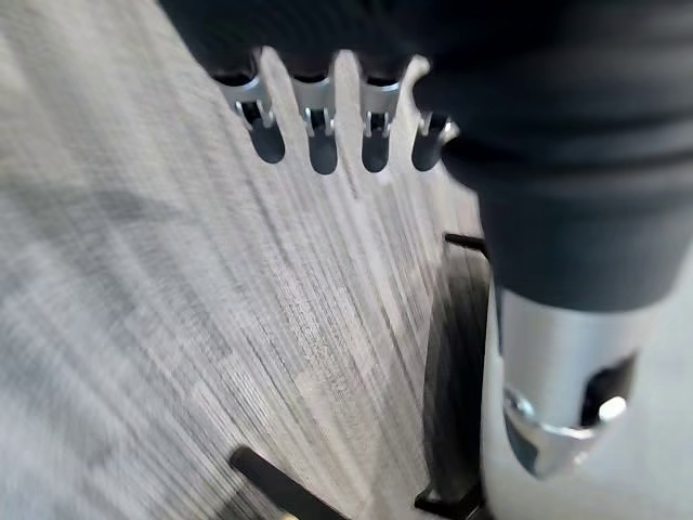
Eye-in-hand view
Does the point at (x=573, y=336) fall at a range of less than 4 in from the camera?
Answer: yes
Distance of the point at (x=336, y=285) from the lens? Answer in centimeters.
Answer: 51.7 cm
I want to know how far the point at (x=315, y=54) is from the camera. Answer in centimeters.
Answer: 7.1 cm
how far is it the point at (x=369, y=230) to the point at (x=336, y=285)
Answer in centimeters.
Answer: 11.6 cm
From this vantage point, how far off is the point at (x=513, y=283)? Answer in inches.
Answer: 2.8 in
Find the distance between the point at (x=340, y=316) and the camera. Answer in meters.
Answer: 0.528 m
